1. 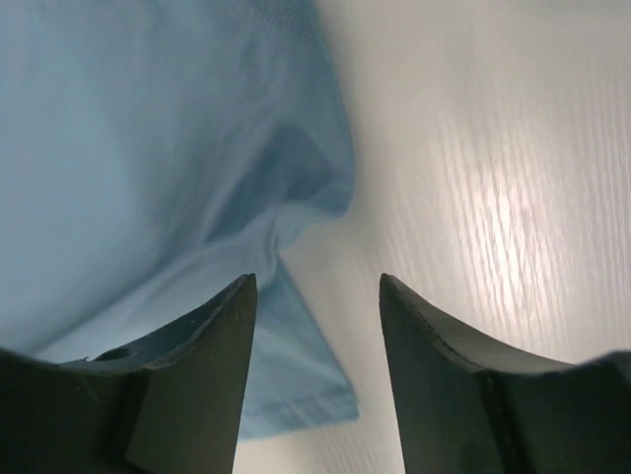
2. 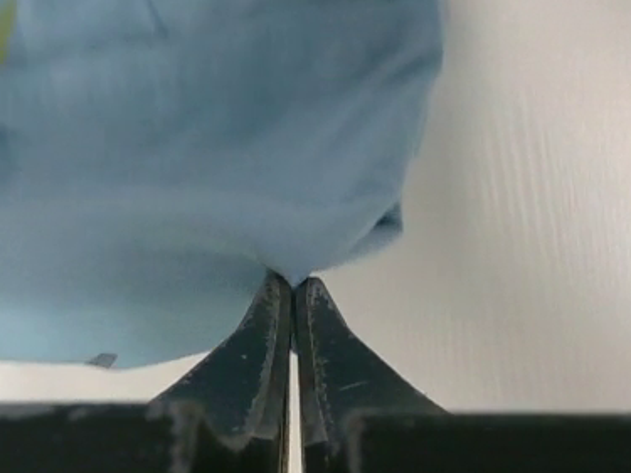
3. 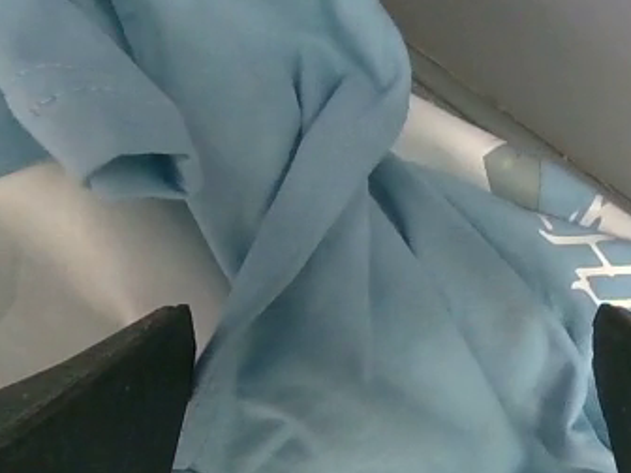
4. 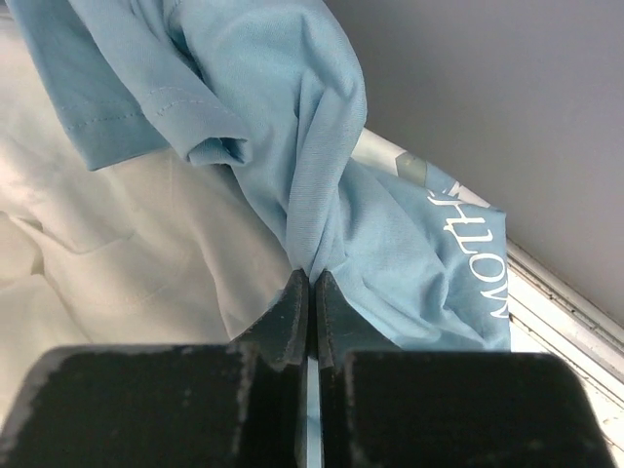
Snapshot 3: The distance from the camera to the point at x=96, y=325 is 18.5 cm.
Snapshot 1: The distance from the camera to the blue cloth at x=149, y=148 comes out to 20.1 cm.
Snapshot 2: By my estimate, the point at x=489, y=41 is 26.0 cm from the camera.
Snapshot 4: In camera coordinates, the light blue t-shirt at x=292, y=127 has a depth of 15.2 cm.
